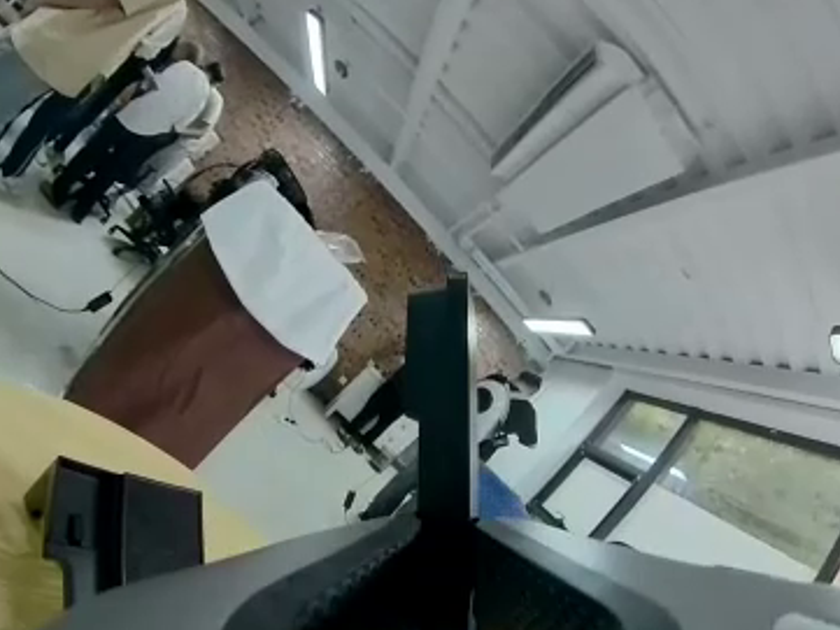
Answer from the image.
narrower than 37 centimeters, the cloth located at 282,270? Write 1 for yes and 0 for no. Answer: 1
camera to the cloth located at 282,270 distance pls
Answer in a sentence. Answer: The camera sees the cloth located at 282,270 at a depth of 0.741 meters.
